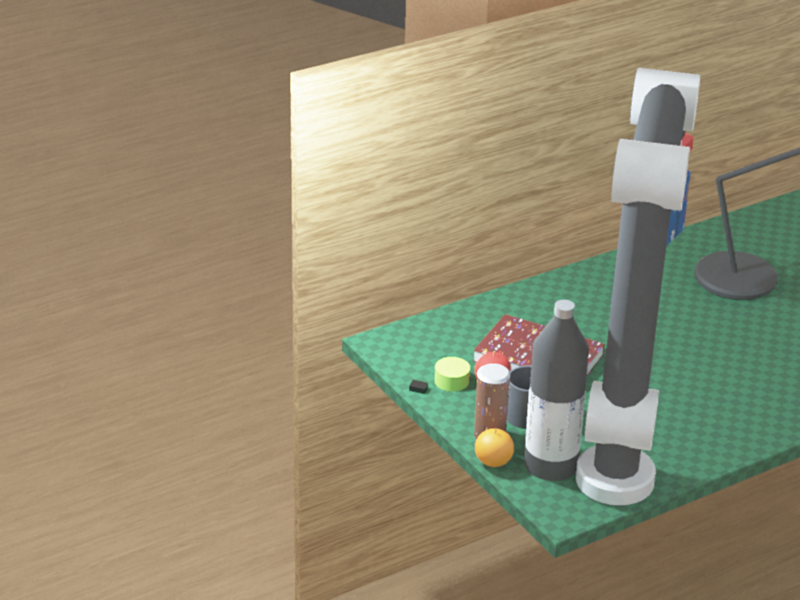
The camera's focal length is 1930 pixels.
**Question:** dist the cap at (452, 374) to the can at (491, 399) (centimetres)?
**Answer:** 18 cm.

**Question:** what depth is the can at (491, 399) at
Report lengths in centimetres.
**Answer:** 313 cm.

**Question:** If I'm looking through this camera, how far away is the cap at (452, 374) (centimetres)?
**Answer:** 331 cm.

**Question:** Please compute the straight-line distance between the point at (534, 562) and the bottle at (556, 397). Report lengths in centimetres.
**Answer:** 114 cm.

